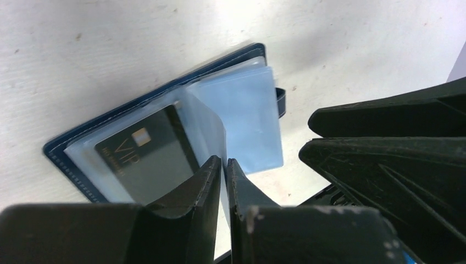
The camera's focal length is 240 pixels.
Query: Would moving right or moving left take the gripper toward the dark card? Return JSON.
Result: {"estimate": "left"}
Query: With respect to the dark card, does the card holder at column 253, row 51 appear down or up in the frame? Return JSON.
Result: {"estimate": "up"}
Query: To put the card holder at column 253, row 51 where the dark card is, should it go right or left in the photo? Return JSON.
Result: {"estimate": "left"}
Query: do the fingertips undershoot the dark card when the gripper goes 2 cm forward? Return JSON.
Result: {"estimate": false}
